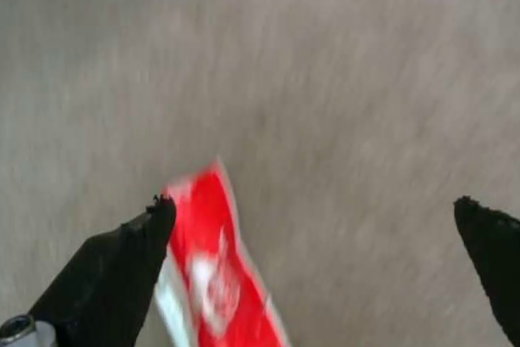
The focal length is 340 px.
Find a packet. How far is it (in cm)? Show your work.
Pixel: (228, 302)
Endpoints: (161, 317), (261, 280)
Size in the image = sqrt((261 - 161)^2 + (317 - 280)^2) = 107 px
True size ≈ 8.8 cm
Depth = focal length * true size / size in the image = 340 * 8.8 / 107 = 28.0 cm
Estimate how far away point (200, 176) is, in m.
0.308
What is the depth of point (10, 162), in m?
0.312
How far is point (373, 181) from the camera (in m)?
0.359
